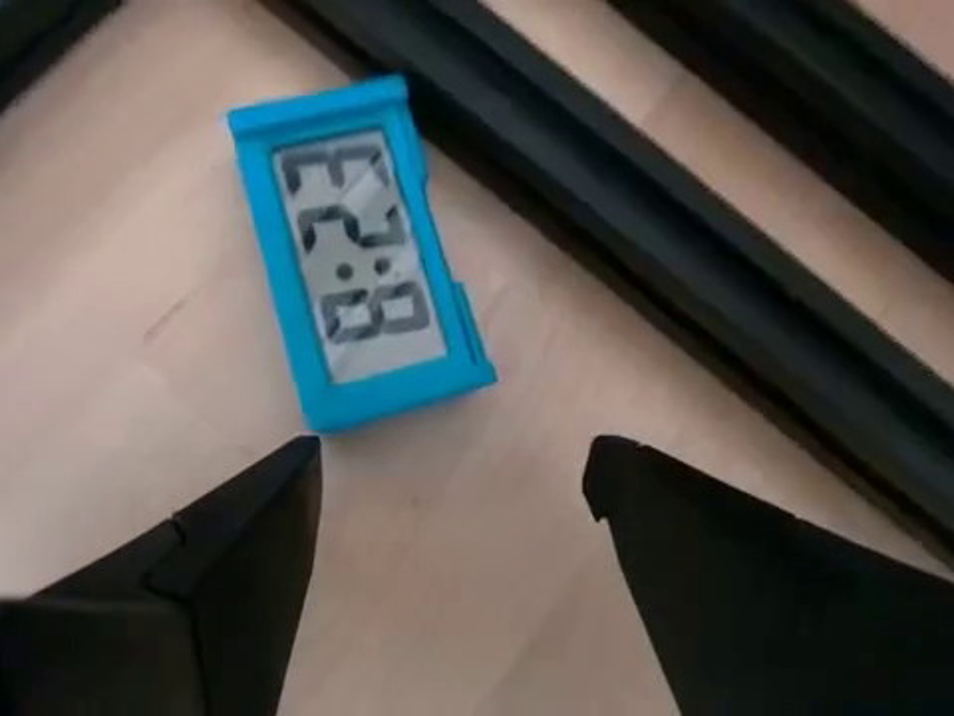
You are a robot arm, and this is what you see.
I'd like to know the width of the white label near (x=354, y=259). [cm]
Roughly 2.1 cm.

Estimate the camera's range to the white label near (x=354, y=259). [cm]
The camera is 11.9 cm from the white label near (x=354, y=259).

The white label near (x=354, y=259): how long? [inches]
1.8 in, roughly.

